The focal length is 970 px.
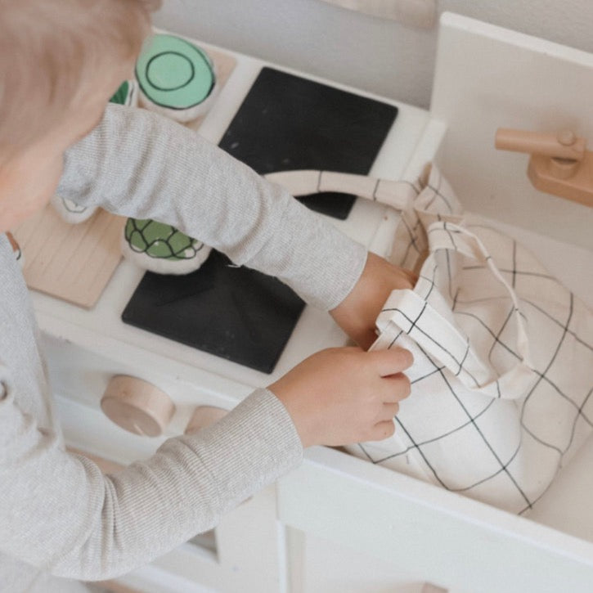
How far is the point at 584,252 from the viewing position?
96cm

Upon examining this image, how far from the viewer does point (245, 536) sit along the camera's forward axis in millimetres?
936

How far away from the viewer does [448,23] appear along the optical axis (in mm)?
827

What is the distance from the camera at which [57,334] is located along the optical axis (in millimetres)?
770

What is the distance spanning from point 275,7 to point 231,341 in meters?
0.38

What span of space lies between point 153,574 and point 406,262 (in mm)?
567

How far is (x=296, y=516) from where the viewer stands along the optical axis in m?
0.81

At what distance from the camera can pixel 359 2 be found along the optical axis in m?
0.88

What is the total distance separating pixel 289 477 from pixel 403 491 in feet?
0.31

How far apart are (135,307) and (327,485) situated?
0.69ft

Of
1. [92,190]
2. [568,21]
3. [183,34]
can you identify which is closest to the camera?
[92,190]

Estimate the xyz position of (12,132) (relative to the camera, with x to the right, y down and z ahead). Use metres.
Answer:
(-0.13, -0.08, 0.46)

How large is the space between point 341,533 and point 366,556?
69 millimetres

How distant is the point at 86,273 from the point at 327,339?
0.21 metres

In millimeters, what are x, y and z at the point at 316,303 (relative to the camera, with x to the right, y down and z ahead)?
(15, 5, 749)

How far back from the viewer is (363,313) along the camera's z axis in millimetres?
741

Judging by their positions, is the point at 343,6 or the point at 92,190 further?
the point at 343,6

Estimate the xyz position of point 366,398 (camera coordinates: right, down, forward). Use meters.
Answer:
(0.05, 0.07, 0.68)

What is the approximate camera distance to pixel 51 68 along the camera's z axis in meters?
0.46

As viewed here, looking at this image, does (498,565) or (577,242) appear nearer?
(498,565)

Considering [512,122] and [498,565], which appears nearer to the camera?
[498,565]

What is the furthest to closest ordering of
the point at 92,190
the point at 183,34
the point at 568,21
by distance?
the point at 183,34, the point at 568,21, the point at 92,190

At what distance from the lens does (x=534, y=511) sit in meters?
0.79
